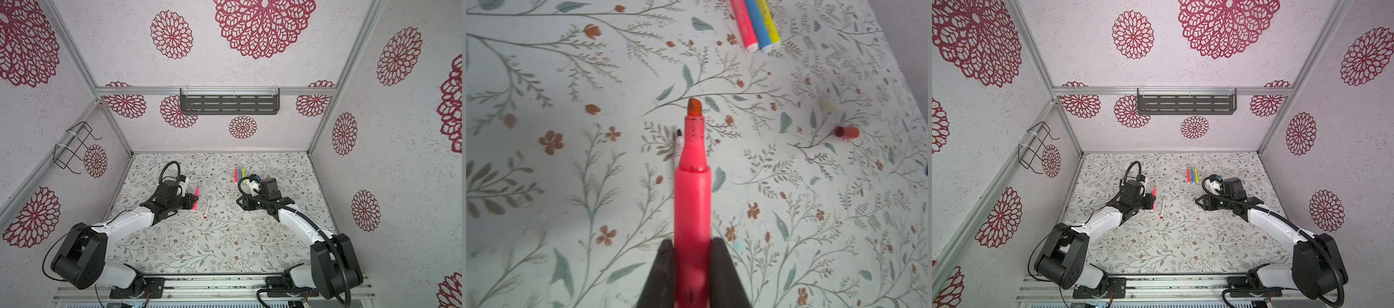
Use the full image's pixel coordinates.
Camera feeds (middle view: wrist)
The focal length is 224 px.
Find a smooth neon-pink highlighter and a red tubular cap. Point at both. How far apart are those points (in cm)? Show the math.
Smooth neon-pink highlighter: at (692, 195), depth: about 8.5 cm
Red tubular cap: at (847, 132), depth: about 33.4 cm
Gap in the image plane: about 22.8 cm
Depth gap = 33.4 - 8.5 = 24.9 cm
Distance = sqrt(gap in the image plane^2 + depth gap^2) = sqrt(22.8^2 + 24.9^2) = 33.8 cm
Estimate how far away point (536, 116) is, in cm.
17.6
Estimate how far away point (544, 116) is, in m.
0.178
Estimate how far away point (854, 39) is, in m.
0.470
